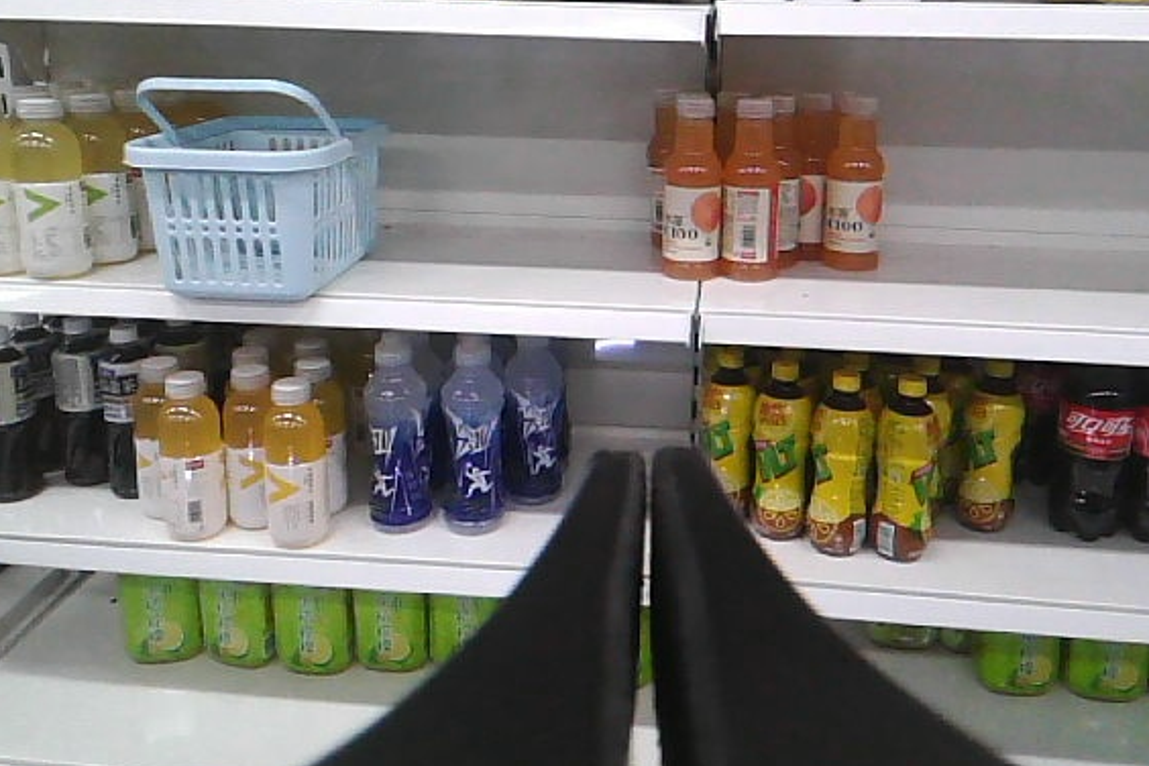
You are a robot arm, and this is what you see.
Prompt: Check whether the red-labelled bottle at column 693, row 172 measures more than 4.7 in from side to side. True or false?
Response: false

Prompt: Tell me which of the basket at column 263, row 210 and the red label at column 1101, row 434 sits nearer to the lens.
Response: That would be the basket.

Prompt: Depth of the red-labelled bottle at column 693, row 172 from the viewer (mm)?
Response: Roughly 1070 mm from the viewpoint.

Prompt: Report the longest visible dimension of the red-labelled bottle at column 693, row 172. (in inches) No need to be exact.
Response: Somewhere around 8 in.

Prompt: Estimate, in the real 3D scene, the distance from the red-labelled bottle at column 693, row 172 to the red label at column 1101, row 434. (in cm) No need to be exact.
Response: About 54 cm.

